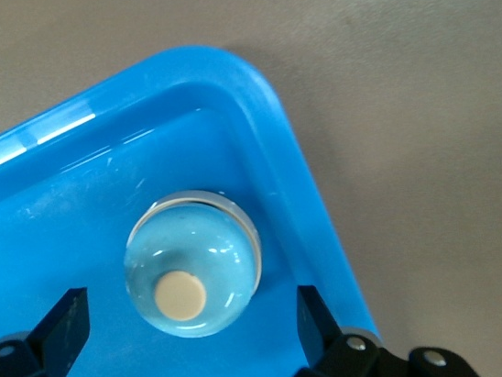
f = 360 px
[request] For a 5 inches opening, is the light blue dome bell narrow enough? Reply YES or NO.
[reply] YES
